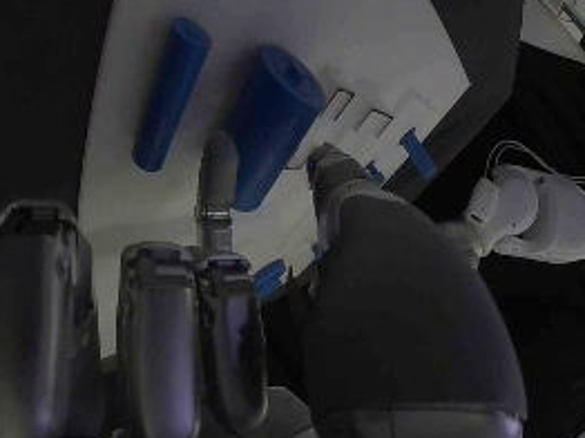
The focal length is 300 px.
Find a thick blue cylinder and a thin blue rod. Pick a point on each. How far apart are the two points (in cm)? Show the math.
Thick blue cylinder: at (273, 124), depth ≈ 11.5 cm
Thin blue rod: at (173, 88), depth ≈ 9.3 cm
Difference across the image ≈ 3.4 cm
Depth difference = 11.5 - 9.3 = 2.2 cm
Straight-line distance = √(difference across the image² + depth difference²) = √(3.4² + 2.2²) = 4.0 cm
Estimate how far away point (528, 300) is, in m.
0.853
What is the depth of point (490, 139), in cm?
102.5
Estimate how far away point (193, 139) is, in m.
0.137
